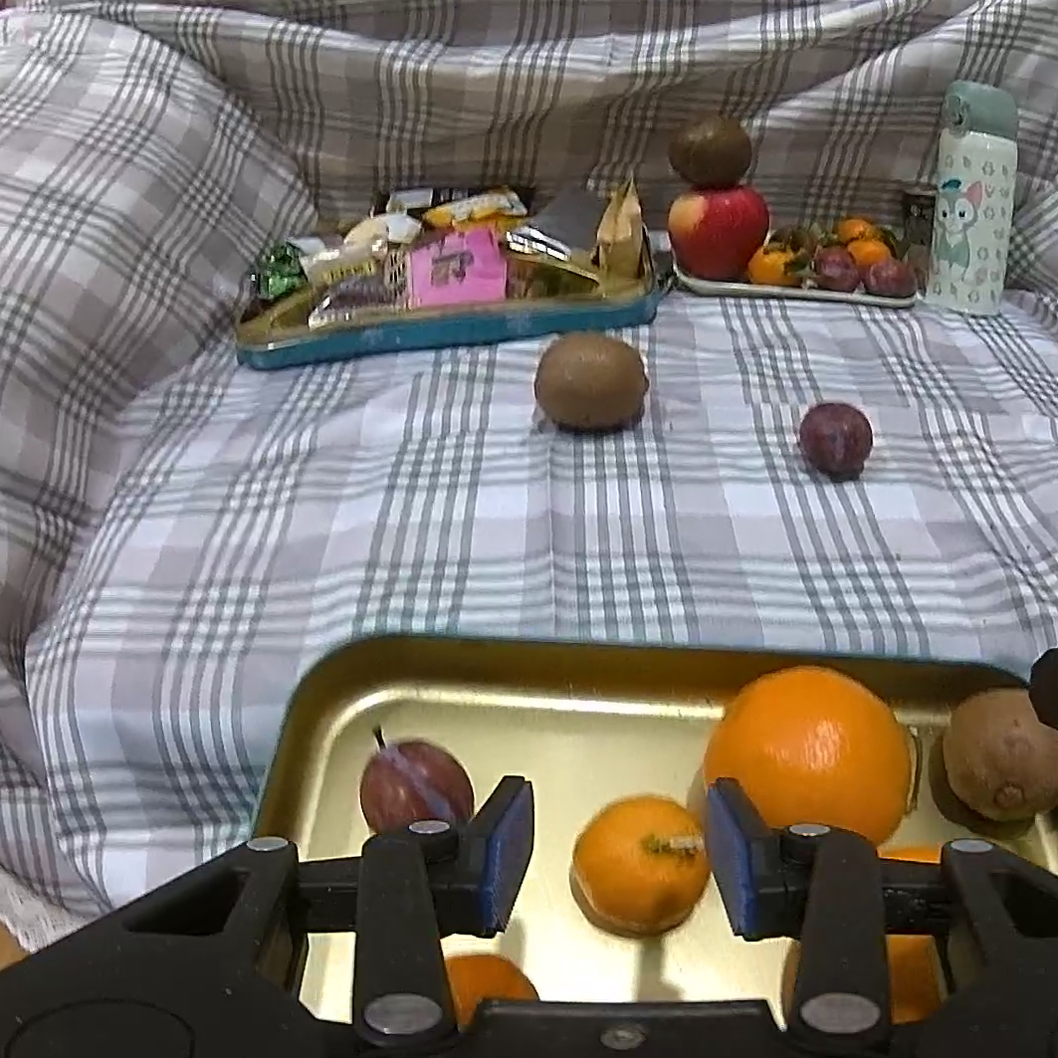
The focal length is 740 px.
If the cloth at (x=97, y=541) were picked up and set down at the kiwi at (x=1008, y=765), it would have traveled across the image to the right.
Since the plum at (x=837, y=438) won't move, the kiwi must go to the left in the image to meet it.
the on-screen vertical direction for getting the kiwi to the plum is up
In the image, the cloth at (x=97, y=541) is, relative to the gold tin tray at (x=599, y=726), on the left.
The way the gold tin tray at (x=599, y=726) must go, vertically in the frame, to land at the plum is up.
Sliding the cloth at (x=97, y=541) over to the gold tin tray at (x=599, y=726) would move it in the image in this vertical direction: down.
